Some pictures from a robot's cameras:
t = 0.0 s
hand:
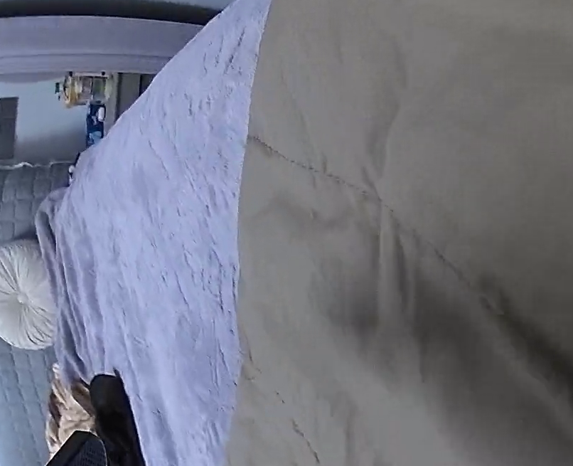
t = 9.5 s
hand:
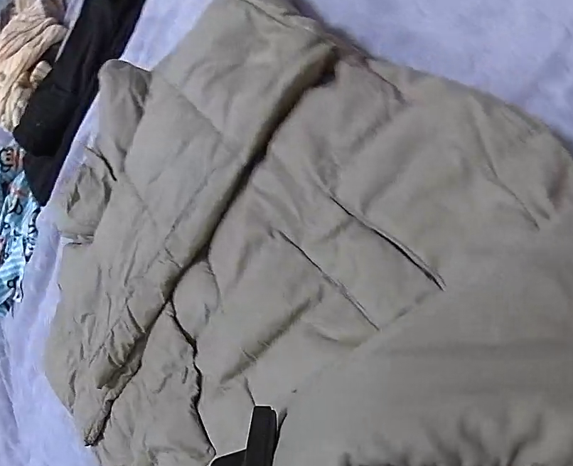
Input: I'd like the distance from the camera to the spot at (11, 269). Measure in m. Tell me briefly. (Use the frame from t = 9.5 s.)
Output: About 0.761 metres.
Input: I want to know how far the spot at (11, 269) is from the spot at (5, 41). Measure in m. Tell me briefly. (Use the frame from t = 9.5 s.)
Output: 0.619 metres or so.
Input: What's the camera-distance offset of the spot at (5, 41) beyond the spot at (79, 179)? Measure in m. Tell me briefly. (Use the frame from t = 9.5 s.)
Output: About 0.442 metres.
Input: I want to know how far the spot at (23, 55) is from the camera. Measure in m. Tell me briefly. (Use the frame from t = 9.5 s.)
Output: 0.867 metres, roughly.
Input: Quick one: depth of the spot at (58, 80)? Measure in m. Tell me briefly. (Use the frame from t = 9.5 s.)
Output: The camera is 0.684 metres from the spot at (58, 80).
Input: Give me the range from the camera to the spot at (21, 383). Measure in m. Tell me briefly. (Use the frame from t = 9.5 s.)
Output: I'd estimate 0.723 metres.
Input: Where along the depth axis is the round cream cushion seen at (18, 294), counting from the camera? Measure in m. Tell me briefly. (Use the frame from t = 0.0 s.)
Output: That's 1.296 metres.
